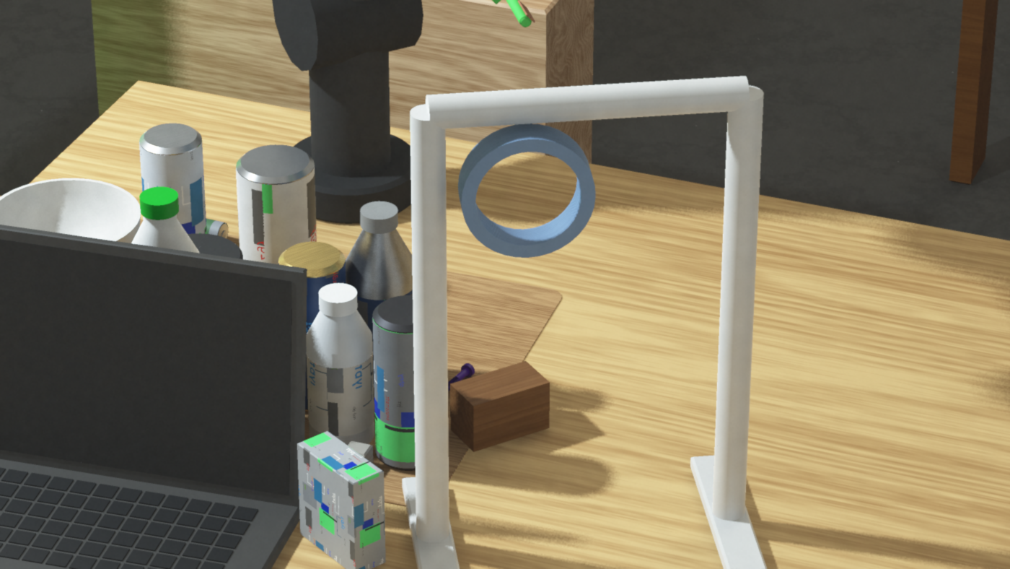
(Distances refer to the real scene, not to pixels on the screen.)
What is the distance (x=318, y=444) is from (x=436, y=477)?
0.094 meters

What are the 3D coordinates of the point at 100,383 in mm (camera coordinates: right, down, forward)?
(-312, 76, 2587)

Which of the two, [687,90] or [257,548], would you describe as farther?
[257,548]

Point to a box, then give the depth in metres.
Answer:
[341, 502], 2.503 metres

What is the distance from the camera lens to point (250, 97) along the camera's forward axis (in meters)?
4.323

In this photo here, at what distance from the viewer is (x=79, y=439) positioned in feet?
8.567

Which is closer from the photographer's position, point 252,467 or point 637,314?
point 252,467

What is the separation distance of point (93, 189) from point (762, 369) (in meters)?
0.613

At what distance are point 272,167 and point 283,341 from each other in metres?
0.324

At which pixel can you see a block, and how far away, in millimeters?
(499, 406), 2660 millimeters

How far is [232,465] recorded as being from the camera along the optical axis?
2583mm

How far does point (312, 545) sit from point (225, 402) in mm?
128

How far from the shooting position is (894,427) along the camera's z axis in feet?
8.864

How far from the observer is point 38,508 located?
101.47 inches

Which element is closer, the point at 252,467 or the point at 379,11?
the point at 252,467

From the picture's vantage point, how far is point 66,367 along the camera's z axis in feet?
8.498

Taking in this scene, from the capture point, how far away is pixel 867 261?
2.931m

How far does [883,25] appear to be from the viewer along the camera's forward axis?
5458 millimetres

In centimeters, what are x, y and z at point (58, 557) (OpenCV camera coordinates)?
(-33.5, 20.5, 252.2)
